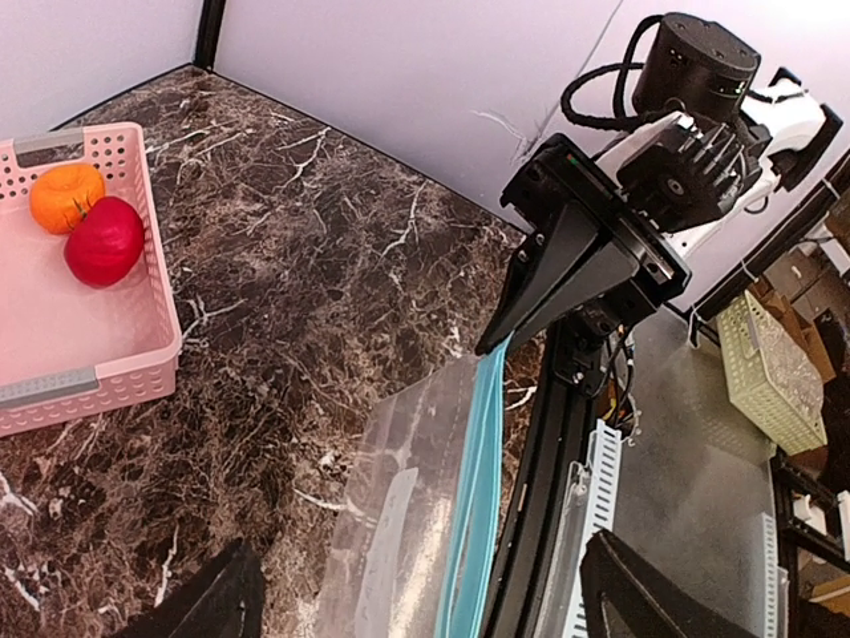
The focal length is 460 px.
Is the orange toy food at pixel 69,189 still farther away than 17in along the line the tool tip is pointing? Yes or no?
no
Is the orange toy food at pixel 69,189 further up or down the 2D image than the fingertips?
The orange toy food at pixel 69,189 is further up in the 2D image.
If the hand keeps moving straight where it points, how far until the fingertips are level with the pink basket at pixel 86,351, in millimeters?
216mm or so.
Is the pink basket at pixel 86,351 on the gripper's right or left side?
left
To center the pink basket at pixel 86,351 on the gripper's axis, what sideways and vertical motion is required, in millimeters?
Move 281mm left and 66mm down.
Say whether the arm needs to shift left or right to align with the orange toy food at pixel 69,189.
Easy: left.
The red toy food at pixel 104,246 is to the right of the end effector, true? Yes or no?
no
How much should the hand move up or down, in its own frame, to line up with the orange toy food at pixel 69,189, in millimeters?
Move the gripper 65mm up.
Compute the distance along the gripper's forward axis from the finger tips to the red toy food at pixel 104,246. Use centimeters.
25.1cm forward.
